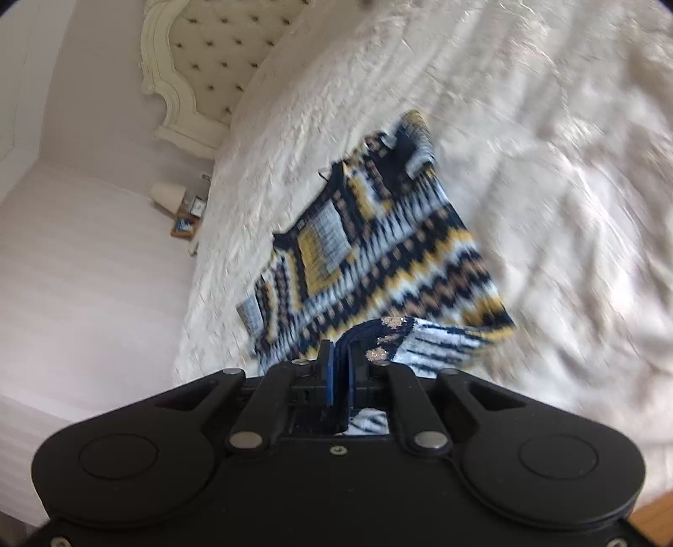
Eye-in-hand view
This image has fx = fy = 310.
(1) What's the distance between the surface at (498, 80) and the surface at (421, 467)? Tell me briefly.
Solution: The distance is about 0.367 m.
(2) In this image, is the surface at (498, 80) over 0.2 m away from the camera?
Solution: yes
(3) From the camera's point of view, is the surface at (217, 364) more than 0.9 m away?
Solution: no
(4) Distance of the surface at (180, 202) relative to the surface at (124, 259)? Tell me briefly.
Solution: Estimated: 0.563 m.
